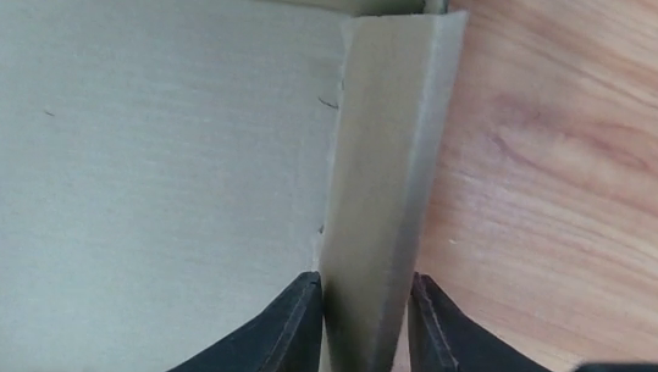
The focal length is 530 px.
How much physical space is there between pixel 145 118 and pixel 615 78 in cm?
13.2

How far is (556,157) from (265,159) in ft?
0.275

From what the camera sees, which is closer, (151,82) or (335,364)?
(335,364)

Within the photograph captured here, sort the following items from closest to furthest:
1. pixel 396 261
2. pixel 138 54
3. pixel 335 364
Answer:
pixel 396 261, pixel 335 364, pixel 138 54

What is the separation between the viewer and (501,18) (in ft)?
0.459

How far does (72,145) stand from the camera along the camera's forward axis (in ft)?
0.529

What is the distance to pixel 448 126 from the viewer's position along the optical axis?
149mm

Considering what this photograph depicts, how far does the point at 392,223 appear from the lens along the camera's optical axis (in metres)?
0.104

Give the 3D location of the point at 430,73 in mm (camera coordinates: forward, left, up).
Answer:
(95, -18, 20)

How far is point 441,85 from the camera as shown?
3.74 inches

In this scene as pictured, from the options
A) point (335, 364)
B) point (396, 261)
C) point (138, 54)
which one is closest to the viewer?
point (396, 261)

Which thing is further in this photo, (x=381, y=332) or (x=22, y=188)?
(x=22, y=188)

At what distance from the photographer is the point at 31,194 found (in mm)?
167

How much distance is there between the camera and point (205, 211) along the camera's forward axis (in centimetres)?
16.1

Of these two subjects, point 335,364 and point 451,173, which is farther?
point 451,173

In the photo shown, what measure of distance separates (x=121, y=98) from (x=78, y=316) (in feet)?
0.248

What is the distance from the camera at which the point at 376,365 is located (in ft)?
0.351

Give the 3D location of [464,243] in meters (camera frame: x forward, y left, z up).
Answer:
(0.157, -0.042, -0.018)

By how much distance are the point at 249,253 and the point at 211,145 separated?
0.034 meters

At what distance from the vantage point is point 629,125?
0.143 m

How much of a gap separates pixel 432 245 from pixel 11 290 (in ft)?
0.454

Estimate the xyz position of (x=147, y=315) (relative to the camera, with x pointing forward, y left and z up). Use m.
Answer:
(0.173, 0.060, -0.043)

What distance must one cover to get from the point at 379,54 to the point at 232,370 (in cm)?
7.6
